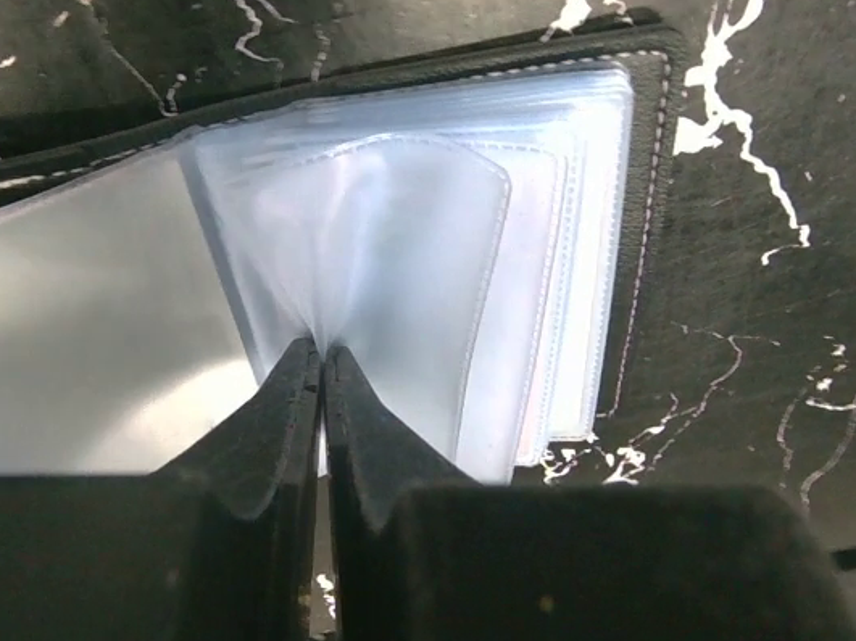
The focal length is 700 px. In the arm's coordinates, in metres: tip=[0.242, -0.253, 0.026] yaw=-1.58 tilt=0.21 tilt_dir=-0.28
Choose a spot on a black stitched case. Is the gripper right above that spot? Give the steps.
Black stitched case: pixel (656, 189)
Where the gripper would land: (317, 329)
Offset right in the picture ≈ 0.068 m
Offset up in the picture ≈ 0.035 m
Picture right, in the arm's axes = (cos(yaw), sin(yaw)) = (cos(-1.58), sin(-1.58)) = (-0.009, -1.000)
Picture up, in the arm's axes = (-sin(yaw), cos(yaw)) = (1.000, -0.009)
Move = offset right · picture right + offset up · picture up = 0.068 · (-0.009, -1.000) + 0.035 · (1.000, -0.009) = (0.034, -0.068) m
New position = tip + move = (0.242, -0.253) + (0.034, -0.068) = (0.276, -0.321) m
Distance to move = √(0.034² + (-0.068)²) = 0.076 m
Lined up (within 0.02 m)? 0.076 ≥ 0.02, so no
